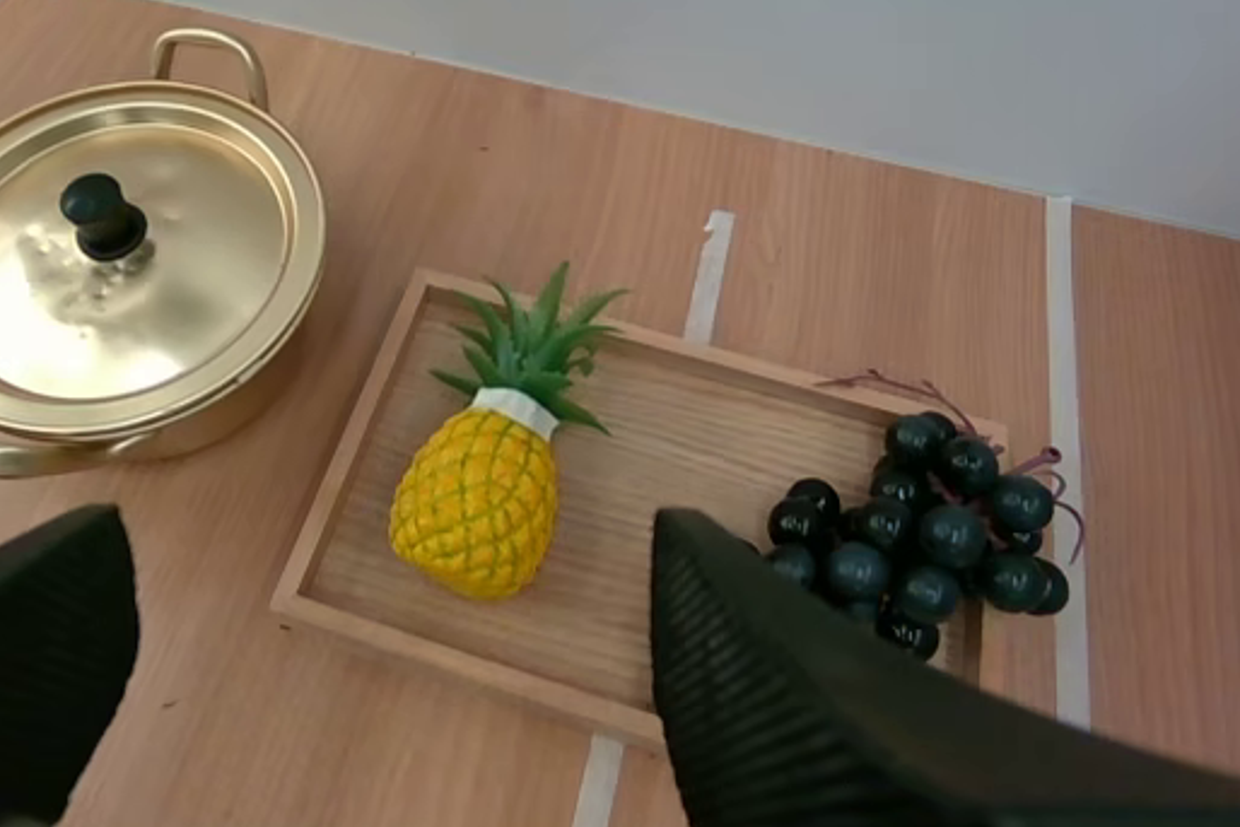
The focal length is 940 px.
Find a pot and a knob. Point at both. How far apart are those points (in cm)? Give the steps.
Pot: pixel (102, 276), depth ≈ 35.8 cm
Knob: pixel (109, 223), depth ≈ 34.9 cm
Difference across the image ≈ 2.1 cm
Depth difference = 35.8 - 34.9 = 0.9 cm
Total distance = √(difference across the image² + depth difference²) = √(2.1² + 0.9²) = 2.3 cm
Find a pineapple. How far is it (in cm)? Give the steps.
Position in the image: (474, 512)
Edge pixels: (449, 584), (566, 272)
Size in the image = √((566 - 449)² + (584 - 272)²) = 333 px
Actual size ≈ 12.2 cm
Depth = focal length × actual size / size in the image = 940 × 12.2 / 333 = 34.4 cm
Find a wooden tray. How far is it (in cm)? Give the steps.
Position in the image: (720, 427)
Edge pixels: (527, 702), (660, 335)
Size in the image = √((660 - 527)² + (702 - 335)²) = 390 px
Actual size ≈ 15.7 cm
Depth = focal length × actual size / size in the image = 940 × 15.7 / 390 = 37.8 cm
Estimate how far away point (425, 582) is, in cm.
36.3
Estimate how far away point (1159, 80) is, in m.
0.402
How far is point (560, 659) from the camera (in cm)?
34.7
